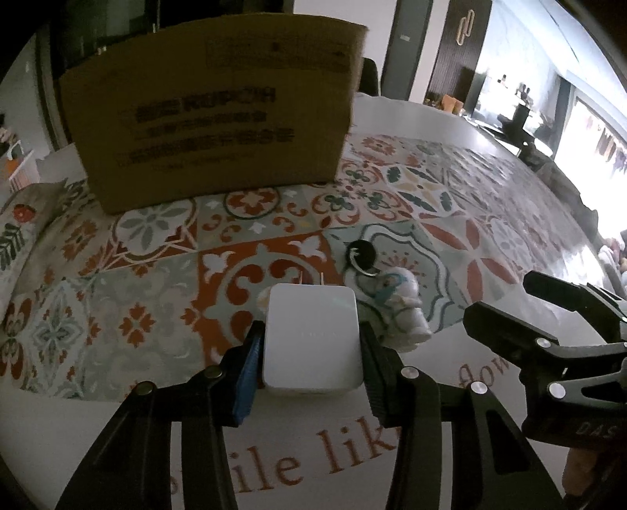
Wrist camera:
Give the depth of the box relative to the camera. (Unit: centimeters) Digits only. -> 13.1
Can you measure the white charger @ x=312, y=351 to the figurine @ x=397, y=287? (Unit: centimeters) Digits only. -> 5.9
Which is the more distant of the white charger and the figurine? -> figurine
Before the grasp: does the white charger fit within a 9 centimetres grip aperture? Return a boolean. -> True
